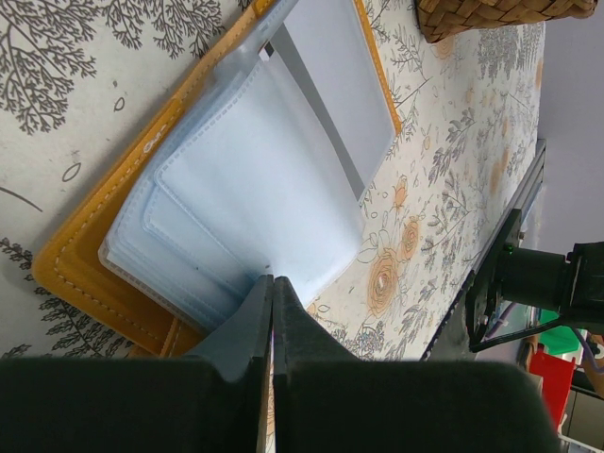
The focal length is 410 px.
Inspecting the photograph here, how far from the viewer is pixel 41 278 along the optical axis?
0.086 m

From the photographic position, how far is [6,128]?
0.082 metres

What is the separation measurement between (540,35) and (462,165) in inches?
12.43

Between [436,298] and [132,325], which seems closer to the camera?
[132,325]

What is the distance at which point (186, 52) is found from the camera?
0.377ft

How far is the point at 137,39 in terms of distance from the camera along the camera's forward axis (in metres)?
0.103

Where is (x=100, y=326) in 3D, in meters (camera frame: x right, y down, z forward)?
(-0.054, 0.027, 0.105)

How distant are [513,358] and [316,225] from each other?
72.5cm

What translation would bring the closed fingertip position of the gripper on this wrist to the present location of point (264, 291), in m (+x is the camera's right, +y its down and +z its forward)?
(-0.001, -0.001, -0.028)

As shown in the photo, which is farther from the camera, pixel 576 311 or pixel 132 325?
pixel 576 311

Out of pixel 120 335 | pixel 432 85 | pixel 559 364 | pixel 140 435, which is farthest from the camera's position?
pixel 559 364

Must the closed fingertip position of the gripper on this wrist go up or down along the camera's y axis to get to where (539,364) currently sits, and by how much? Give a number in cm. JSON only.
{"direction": "down", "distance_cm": 26.3}

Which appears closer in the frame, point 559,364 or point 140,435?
point 140,435

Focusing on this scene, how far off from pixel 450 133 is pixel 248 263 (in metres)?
0.229

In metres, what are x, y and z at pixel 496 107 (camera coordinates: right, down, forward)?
(0.190, -0.117, 0.406)

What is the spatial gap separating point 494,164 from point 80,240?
422mm

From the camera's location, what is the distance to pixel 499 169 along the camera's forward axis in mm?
451

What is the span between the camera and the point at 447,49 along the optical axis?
279 mm

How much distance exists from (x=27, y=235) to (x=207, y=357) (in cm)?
5.1

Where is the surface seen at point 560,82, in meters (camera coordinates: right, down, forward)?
(0.379, -0.212, 0.617)

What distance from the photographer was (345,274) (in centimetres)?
20.9

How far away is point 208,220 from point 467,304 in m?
0.356

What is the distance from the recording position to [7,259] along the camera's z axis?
0.280 feet

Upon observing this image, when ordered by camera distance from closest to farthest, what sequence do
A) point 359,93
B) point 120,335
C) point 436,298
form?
point 120,335 → point 359,93 → point 436,298

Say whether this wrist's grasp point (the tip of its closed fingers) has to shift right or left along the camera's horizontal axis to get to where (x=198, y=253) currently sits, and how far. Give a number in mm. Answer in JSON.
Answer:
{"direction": "left", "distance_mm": 20}

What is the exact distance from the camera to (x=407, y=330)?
294 millimetres

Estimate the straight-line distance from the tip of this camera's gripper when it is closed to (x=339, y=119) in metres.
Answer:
0.072
